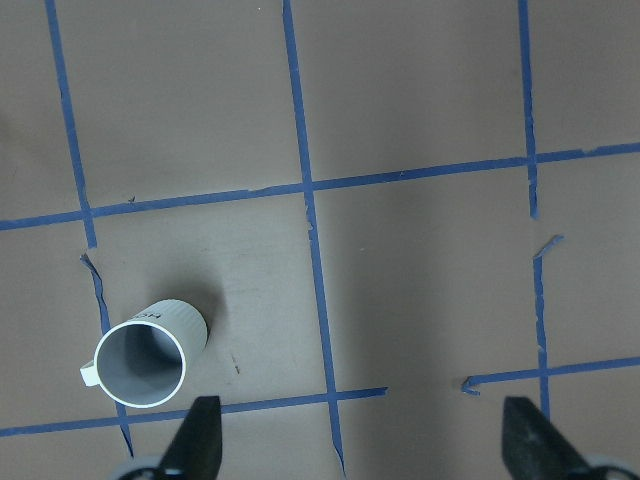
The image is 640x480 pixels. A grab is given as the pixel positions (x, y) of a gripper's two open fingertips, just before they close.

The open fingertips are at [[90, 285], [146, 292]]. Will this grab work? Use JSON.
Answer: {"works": false, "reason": "misses"}

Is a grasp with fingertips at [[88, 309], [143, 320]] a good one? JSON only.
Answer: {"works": false, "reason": "finger_hits_object"}

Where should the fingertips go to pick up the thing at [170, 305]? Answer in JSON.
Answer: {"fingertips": [[115, 321], [184, 385]]}

